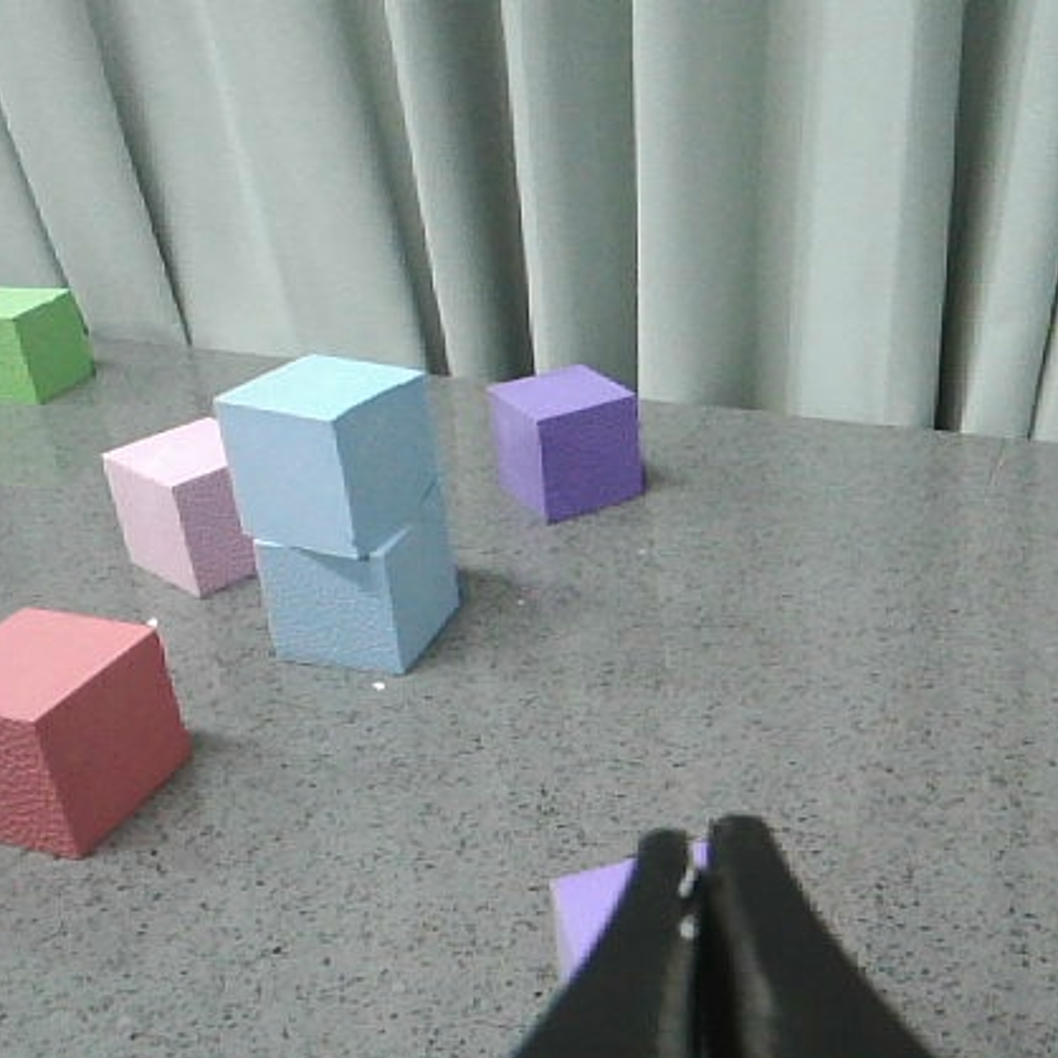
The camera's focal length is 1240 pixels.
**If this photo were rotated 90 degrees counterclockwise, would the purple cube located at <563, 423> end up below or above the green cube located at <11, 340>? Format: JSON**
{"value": "above"}

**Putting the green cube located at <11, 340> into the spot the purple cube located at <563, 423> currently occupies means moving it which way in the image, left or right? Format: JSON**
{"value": "right"}

